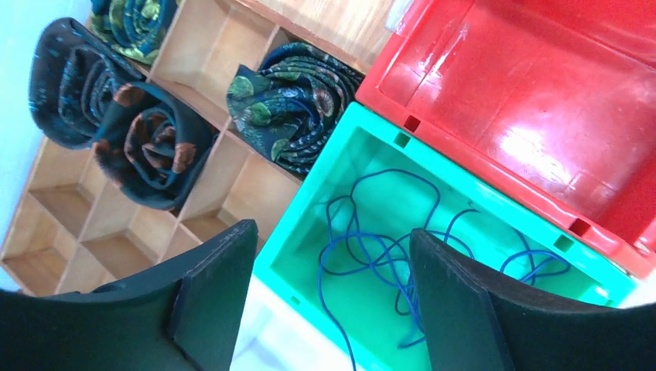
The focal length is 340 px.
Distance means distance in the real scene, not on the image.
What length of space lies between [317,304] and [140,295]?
0.469 feet

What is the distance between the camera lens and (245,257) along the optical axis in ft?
0.43

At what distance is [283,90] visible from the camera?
8.26 inches

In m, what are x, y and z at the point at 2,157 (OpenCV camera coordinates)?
(-0.303, -0.029, 0.303)

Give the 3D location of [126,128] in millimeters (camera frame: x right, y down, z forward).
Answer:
(-163, -47, 259)

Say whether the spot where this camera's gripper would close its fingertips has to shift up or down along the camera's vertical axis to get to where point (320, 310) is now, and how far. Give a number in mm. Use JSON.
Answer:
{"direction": "down", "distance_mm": 52}

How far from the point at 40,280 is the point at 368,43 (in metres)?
0.40

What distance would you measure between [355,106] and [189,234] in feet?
0.55

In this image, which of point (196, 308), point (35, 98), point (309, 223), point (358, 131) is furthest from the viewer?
point (35, 98)

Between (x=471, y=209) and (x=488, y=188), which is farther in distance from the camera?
(x=471, y=209)

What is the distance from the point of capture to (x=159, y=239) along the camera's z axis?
0.33 metres

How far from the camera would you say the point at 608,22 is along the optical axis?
199 mm

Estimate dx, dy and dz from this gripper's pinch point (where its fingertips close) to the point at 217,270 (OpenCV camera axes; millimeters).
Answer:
(-35, 6, -48)

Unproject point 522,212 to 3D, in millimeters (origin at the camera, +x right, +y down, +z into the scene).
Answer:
(88, 11, 155)

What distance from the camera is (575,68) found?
0.687ft

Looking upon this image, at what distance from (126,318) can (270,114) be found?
6.80 inches

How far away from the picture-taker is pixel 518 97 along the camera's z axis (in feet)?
0.72

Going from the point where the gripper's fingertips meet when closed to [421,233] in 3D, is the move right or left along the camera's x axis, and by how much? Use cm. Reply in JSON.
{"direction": "right", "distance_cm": 3.5}

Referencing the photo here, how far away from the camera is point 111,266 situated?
0.30 m

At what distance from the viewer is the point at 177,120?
232 mm

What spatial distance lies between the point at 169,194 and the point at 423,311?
19.7cm

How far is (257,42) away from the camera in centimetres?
28.1

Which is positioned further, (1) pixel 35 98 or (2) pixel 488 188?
(1) pixel 35 98

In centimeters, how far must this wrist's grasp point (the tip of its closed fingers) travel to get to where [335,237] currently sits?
11.5

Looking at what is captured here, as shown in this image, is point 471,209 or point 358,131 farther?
point 471,209

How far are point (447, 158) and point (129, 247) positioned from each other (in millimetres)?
314

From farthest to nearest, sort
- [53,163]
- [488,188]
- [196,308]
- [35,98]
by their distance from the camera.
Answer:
1. [53,163]
2. [35,98]
3. [488,188]
4. [196,308]
